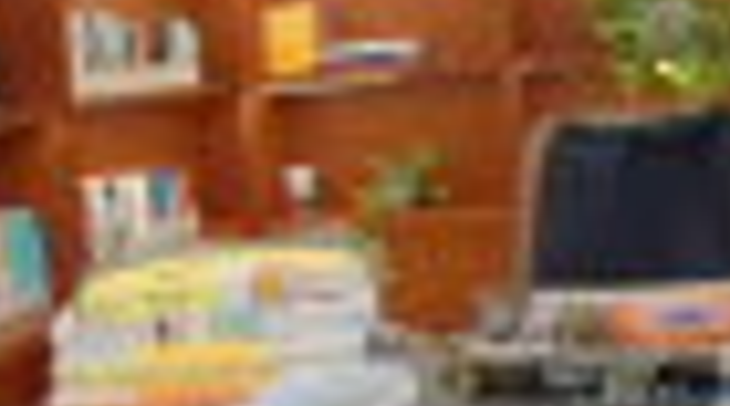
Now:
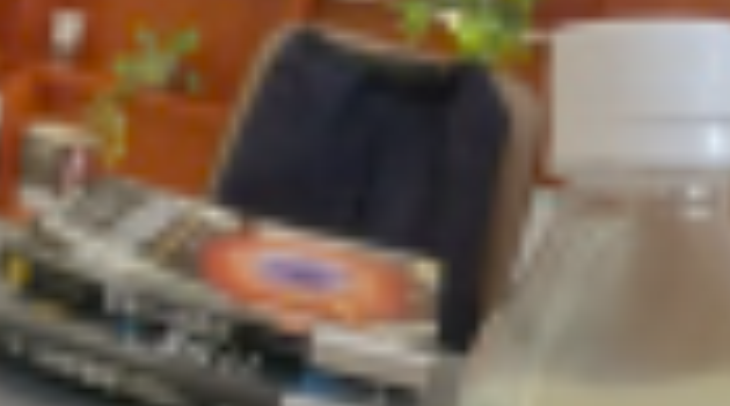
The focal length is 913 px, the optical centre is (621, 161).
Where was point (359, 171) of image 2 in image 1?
[651, 227]
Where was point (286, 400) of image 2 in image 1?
out of view
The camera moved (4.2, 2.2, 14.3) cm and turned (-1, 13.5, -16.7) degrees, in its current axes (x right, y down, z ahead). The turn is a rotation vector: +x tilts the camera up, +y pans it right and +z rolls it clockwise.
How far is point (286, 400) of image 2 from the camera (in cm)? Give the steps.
In image 1: out of view, so can't triangulate
Depth ≈ 38.1 cm
